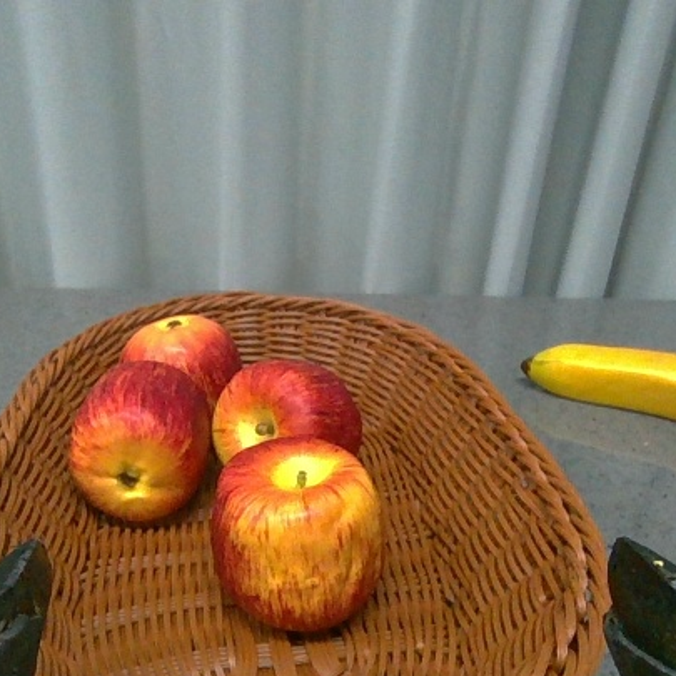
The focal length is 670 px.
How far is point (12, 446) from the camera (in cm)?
29.1
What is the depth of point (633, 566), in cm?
9.1
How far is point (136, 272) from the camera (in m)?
0.666
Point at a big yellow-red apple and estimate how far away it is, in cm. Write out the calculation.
Position in the image: (296, 531)
Opposite edges: (297, 438), (297, 631)
Span in the image = 631 - 438 = 193 px
True span ≈ 7.3 cm
Depth = focal length * true span / span in the image = 670 * 7.3 / 193 = 25.3 cm
